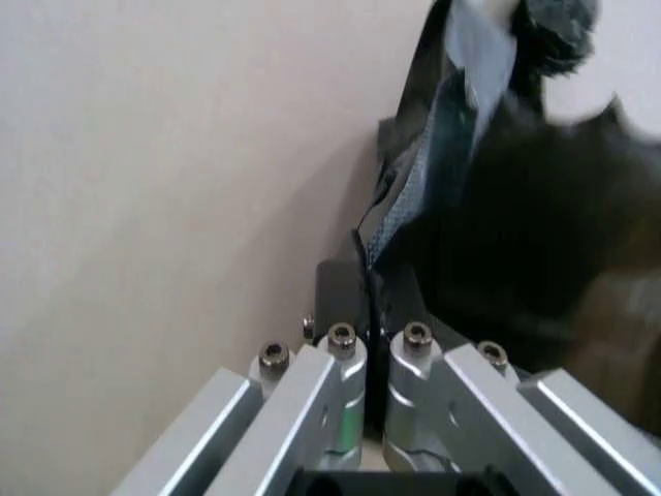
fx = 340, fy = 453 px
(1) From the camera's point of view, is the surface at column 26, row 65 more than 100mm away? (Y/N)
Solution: Y
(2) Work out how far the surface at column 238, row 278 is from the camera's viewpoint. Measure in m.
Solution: approximately 0.341m
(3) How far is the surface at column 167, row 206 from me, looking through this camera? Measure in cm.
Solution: approximately 30.0cm
